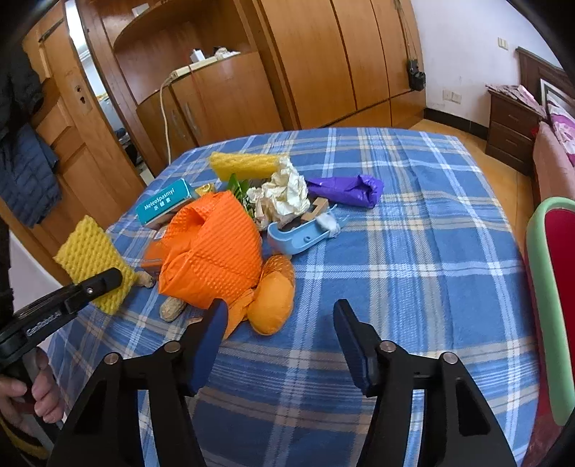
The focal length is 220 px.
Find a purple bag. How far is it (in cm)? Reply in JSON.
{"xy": [345, 190], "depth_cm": 18.8}
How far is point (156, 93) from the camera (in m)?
0.60
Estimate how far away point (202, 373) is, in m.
0.07
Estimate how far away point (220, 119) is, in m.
0.70
